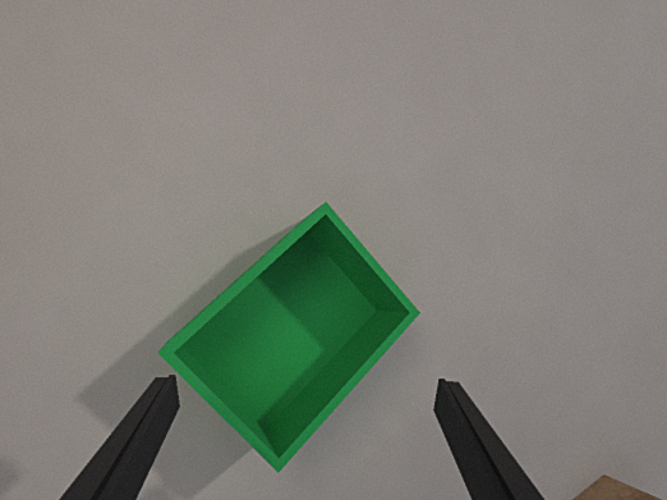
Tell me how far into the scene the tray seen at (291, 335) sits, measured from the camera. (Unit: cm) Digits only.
19.5
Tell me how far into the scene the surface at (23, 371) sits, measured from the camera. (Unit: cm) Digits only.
15.4
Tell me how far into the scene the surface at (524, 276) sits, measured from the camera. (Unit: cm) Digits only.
25.8
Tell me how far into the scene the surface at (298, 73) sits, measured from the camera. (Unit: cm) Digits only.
21.9
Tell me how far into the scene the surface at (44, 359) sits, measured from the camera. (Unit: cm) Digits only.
15.7
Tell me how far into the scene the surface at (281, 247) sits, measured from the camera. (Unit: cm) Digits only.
16.2
